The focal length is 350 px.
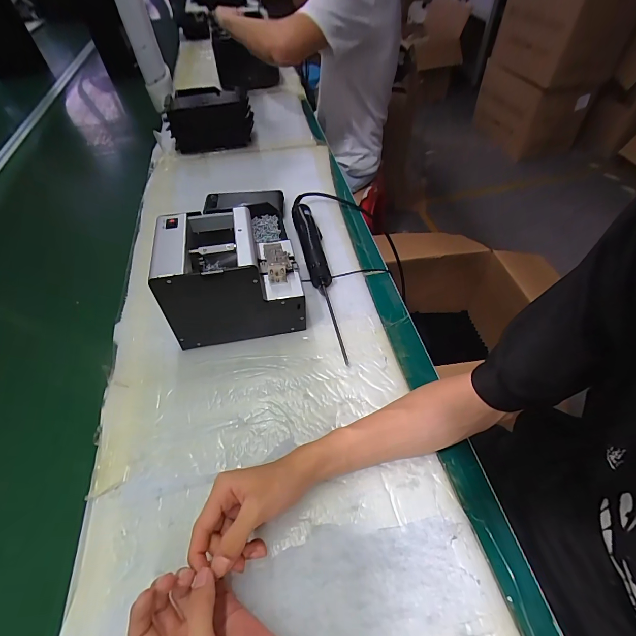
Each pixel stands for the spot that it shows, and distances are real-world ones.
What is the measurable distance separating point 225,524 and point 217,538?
0.052 ft

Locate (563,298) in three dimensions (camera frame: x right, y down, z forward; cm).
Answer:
(22.5, -1.8, 31.9)

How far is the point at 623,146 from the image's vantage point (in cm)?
201.4

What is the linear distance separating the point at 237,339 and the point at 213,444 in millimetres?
150

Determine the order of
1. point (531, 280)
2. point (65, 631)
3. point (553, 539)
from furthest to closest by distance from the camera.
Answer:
point (531, 280), point (553, 539), point (65, 631)

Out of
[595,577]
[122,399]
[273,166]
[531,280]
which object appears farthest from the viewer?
[531,280]

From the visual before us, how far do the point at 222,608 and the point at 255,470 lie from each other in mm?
110

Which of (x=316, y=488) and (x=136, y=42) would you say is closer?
(x=316, y=488)

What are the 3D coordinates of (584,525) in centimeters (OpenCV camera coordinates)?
(27.5, 21.4, 36.0)

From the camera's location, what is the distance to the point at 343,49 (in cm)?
88.9

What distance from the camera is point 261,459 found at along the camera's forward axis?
1.318 ft

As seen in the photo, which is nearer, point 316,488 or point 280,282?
point 316,488

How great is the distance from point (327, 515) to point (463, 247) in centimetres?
96.3

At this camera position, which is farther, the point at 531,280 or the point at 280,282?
the point at 531,280

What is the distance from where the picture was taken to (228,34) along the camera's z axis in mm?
974

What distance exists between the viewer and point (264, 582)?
325mm

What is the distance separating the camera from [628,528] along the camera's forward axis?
0.290 meters

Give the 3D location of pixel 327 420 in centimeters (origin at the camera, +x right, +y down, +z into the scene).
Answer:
(1.2, 12.7, 43.1)

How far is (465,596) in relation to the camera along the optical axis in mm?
320

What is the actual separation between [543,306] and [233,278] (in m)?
0.331

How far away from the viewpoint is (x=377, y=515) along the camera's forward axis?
0.365m

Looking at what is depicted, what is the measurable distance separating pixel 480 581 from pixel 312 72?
1.945 m

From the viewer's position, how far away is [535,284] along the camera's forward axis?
1.139m
